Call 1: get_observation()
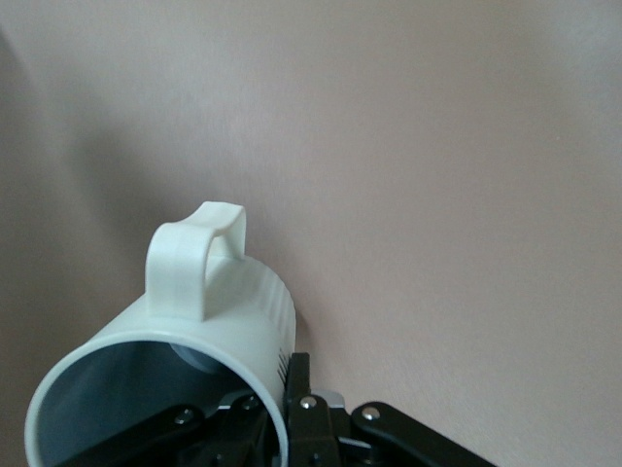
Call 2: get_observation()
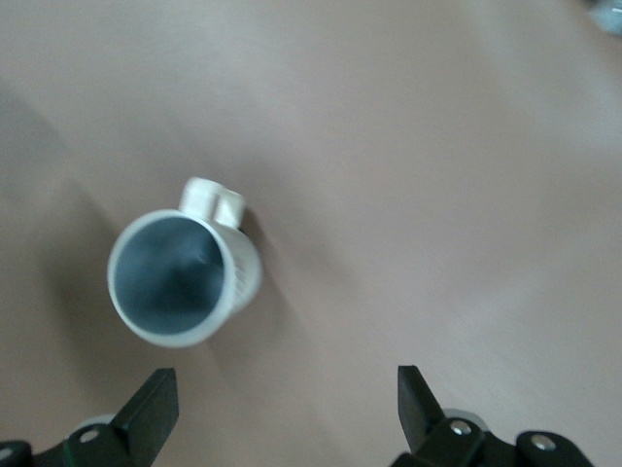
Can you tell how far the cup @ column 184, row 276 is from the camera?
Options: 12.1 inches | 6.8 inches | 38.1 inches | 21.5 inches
12.1 inches

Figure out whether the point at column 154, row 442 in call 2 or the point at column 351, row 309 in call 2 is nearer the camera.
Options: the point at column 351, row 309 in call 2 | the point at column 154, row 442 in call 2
the point at column 154, row 442 in call 2

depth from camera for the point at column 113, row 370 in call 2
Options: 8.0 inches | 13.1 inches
13.1 inches

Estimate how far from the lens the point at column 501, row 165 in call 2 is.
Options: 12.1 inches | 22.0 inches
12.1 inches

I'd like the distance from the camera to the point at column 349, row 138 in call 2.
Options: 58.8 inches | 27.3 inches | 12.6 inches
12.6 inches

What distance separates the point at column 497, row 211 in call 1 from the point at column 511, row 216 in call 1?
0.4 inches.

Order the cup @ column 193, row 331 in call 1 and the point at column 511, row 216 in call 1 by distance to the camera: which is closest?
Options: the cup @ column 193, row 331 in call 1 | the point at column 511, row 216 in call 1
the cup @ column 193, row 331 in call 1

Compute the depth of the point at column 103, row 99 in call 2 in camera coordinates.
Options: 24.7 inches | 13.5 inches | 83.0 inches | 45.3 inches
13.5 inches

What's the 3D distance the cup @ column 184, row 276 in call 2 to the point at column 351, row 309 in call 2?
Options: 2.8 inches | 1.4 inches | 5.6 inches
5.6 inches

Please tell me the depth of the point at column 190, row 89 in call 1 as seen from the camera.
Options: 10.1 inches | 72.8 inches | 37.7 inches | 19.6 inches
10.1 inches

